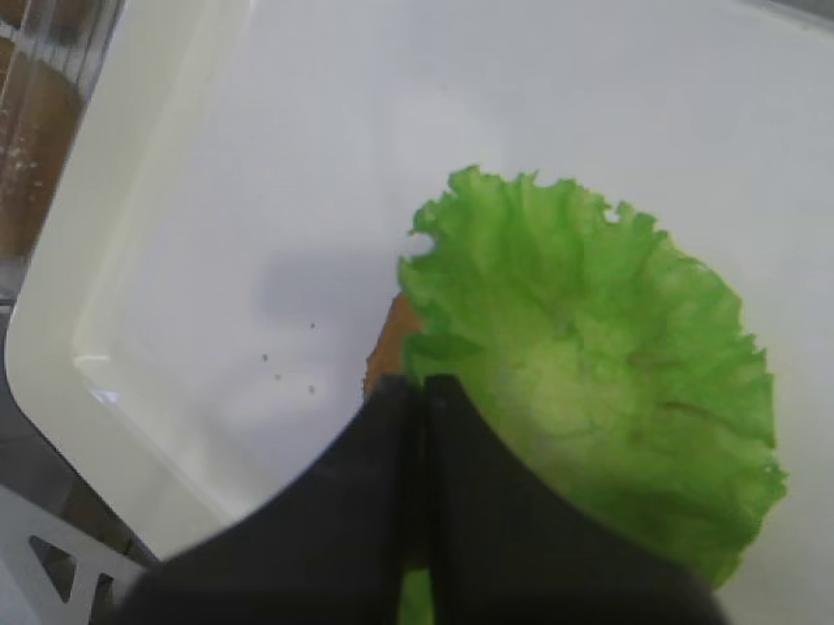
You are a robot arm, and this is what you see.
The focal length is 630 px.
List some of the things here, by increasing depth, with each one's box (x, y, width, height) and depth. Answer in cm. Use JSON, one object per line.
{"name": "brown bread bun", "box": [364, 293, 58, 104], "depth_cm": 18.5}
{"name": "white plastic tray", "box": [8, 0, 826, 625], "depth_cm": 24.5}
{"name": "clear plastic container", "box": [0, 0, 124, 298], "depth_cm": 27.8}
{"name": "brown bread bun", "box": [0, 38, 82, 217], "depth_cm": 27.9}

